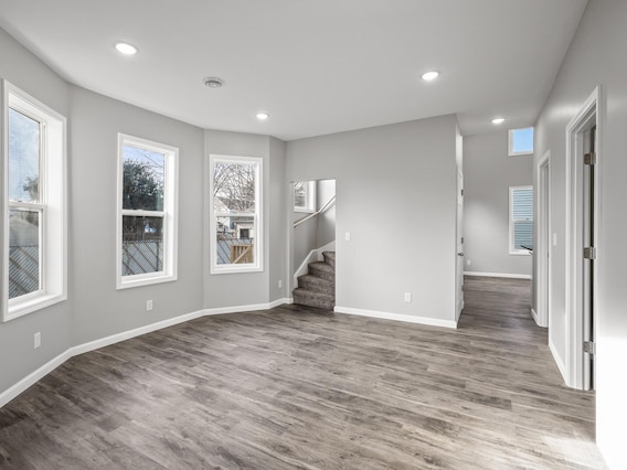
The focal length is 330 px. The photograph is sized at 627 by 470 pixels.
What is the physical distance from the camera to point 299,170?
5.42 meters

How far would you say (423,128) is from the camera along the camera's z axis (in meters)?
4.45

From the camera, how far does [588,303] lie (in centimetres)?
266

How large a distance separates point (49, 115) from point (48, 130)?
20 cm

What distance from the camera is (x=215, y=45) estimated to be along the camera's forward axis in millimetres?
2574

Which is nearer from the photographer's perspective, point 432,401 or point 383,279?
point 432,401

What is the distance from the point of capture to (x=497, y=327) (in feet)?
14.4

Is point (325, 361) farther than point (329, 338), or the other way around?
point (329, 338)

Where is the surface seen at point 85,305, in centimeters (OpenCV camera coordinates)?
(-240, 74, 339)

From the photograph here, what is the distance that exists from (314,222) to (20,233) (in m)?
4.70

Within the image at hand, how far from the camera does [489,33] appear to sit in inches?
98.5

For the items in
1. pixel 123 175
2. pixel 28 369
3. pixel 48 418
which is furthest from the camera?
pixel 123 175

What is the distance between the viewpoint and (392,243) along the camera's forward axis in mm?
4674

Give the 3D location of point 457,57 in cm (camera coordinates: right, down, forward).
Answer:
(121, -149, 285)

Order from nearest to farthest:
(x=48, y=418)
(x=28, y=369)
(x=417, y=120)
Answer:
(x=48, y=418), (x=28, y=369), (x=417, y=120)

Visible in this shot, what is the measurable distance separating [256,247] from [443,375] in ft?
10.6

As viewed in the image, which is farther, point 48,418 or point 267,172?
point 267,172

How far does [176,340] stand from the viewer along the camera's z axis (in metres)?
3.80

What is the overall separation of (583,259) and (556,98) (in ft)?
5.34

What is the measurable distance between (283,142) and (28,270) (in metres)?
3.82

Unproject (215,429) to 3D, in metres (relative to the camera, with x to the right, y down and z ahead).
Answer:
(-0.63, 1.26, 2.12)

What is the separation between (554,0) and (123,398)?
13.4ft

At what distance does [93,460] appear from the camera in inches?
71.3
